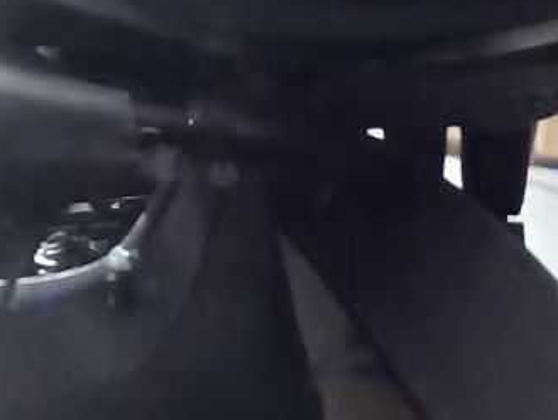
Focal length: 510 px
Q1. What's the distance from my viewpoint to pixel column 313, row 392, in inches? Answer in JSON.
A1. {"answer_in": 2.6}

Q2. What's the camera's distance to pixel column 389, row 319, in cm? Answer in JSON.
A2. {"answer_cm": 6.2}

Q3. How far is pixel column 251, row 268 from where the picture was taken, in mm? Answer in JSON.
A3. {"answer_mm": 62}

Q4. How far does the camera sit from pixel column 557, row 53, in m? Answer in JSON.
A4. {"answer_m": 0.057}

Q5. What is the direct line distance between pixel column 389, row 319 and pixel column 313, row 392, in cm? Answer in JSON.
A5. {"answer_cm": 1.5}

